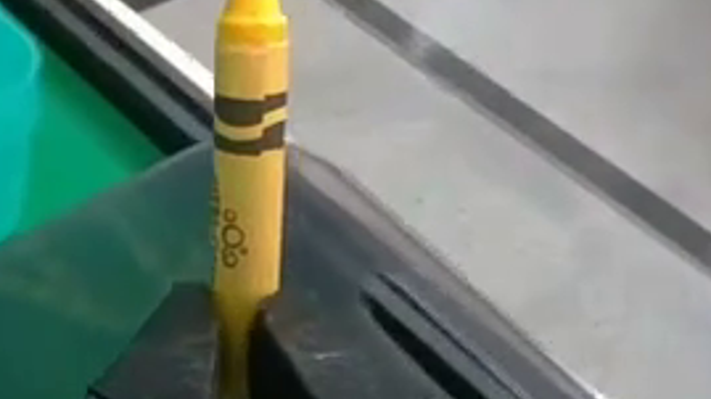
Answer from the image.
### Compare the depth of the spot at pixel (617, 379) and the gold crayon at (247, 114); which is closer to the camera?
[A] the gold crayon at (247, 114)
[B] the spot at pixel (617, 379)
A

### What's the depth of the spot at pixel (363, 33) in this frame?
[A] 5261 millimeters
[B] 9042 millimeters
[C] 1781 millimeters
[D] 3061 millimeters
C

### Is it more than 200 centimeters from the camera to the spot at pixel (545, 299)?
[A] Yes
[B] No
B

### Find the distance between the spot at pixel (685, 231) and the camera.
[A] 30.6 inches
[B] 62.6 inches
B

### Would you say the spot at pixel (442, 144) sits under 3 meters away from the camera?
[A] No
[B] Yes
B

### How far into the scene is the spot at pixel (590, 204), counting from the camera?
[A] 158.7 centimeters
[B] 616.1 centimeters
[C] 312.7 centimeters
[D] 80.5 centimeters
A

